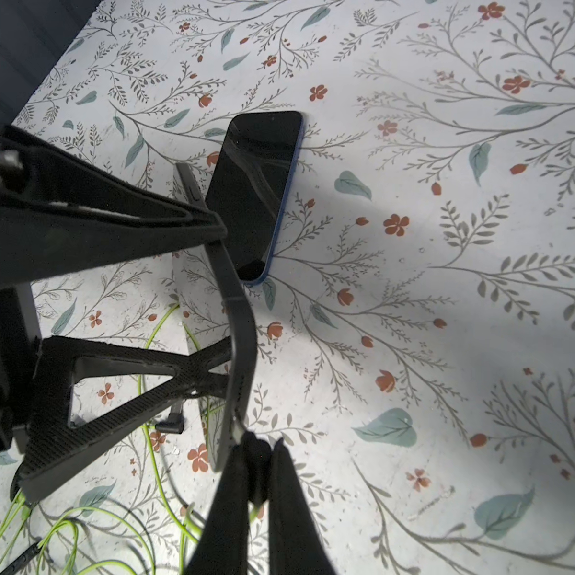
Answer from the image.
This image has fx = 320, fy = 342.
Relative to the jaws and in their own frame, the black phone near (256, 162) is 0.008 m left, 0.051 m up and 0.220 m forward.
